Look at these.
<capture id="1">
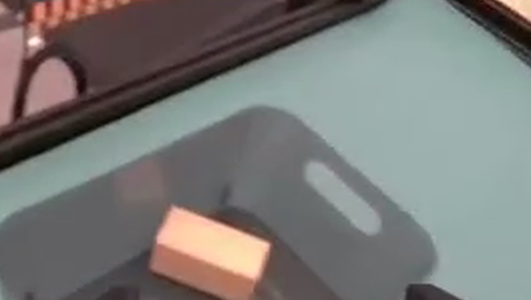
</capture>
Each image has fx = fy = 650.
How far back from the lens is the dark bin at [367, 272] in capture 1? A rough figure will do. About 388 mm
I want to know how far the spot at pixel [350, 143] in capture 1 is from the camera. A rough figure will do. About 515 mm
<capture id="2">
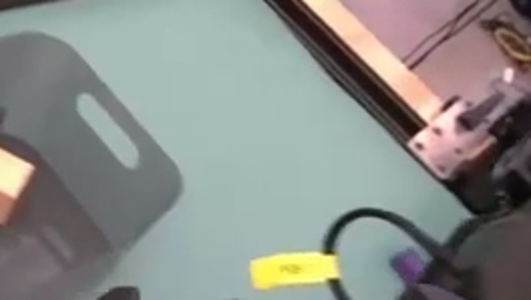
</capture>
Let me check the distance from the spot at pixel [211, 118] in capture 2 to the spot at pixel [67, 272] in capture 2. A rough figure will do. About 243 mm
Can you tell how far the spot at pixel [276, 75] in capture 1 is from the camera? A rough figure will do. About 550 mm
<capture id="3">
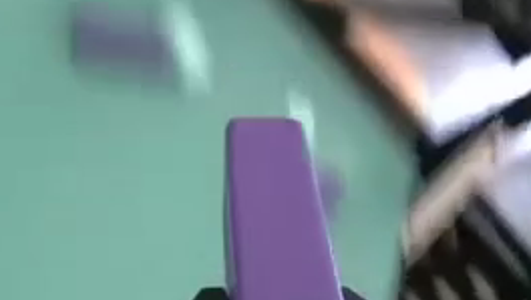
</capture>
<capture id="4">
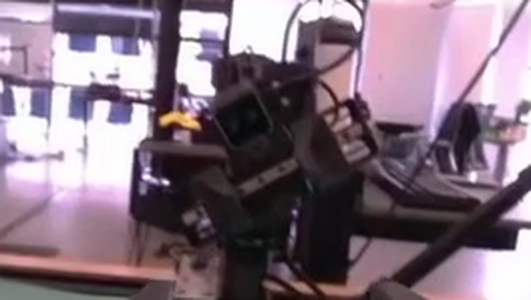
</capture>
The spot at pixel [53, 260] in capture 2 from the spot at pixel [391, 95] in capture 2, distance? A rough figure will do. About 459 mm
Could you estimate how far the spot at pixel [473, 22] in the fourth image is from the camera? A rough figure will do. About 5320 mm
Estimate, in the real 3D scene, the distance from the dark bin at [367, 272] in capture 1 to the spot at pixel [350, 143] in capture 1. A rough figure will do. About 149 mm
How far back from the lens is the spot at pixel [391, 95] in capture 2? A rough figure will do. About 739 mm
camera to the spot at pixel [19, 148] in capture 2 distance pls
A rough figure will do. About 428 mm
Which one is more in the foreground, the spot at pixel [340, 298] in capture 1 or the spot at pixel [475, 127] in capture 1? The spot at pixel [340, 298] in capture 1
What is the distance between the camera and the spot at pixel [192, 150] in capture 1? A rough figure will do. About 372 mm
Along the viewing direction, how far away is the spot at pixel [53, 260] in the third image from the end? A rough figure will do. About 387 mm
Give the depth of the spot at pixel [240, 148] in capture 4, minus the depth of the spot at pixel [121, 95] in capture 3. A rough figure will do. 117 mm
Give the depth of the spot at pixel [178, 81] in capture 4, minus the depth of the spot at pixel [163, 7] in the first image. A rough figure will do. -735 mm
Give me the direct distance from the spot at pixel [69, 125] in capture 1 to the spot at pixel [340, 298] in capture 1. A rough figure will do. About 212 mm
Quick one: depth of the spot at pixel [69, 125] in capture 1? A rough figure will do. About 435 mm
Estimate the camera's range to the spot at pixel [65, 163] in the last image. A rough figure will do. About 5494 mm
